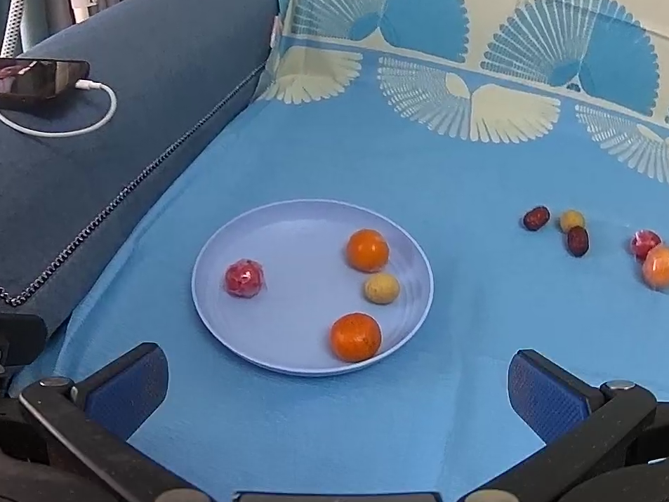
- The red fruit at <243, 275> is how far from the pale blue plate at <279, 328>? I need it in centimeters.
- Approx. 5.3 cm.
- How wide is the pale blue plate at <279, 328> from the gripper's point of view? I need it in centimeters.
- Approx. 19.9 cm.
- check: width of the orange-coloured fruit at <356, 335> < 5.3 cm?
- Yes.
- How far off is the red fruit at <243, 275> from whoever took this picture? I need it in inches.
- Approx. 16.8 in.
